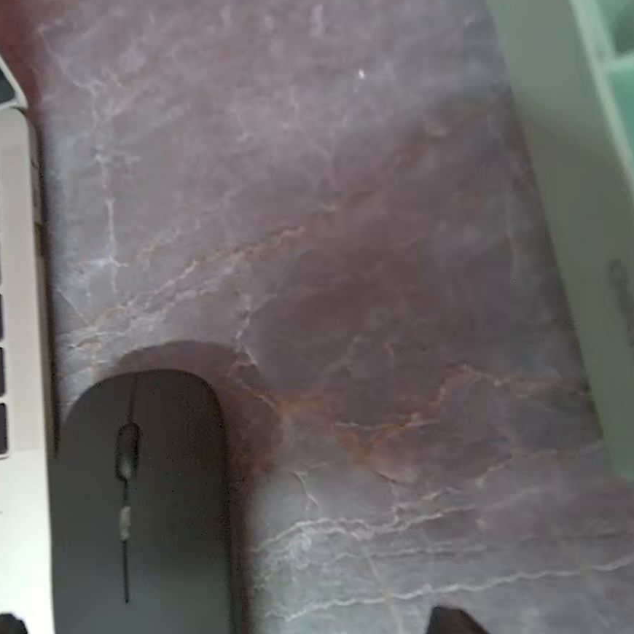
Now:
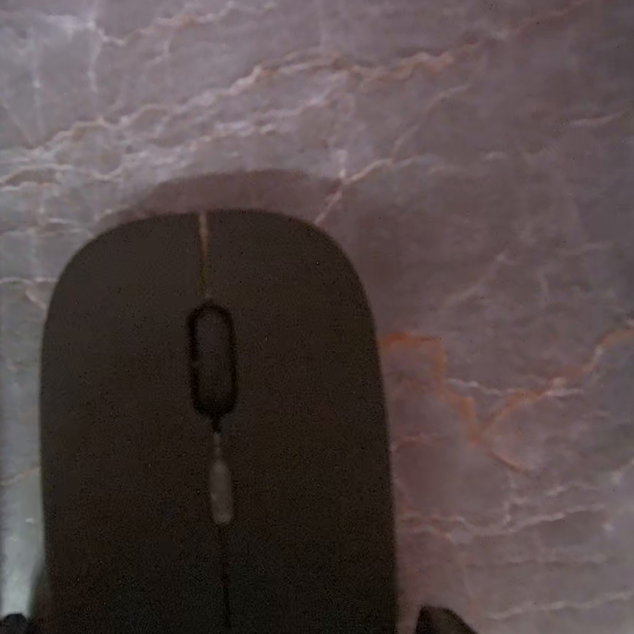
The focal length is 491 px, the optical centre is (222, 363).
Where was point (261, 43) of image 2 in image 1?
[195, 247]
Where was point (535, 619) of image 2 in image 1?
[435, 600]
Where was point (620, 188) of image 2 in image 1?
[434, 279]
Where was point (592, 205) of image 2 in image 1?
[415, 294]
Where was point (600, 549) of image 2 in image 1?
[478, 540]
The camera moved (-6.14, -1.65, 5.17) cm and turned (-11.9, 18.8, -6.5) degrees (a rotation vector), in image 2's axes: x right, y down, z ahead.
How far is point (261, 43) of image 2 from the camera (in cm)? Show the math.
Match in image 1: (195, 247)
Lens distortion: small, but non-square pixels can throw off triangulation
Depth ≈ 9.2 cm
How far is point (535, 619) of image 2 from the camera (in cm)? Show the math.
Match in image 1: (435, 600)
Lens distortion: small, but non-square pixels can throw off triangulation
Depth ≈ 10.3 cm
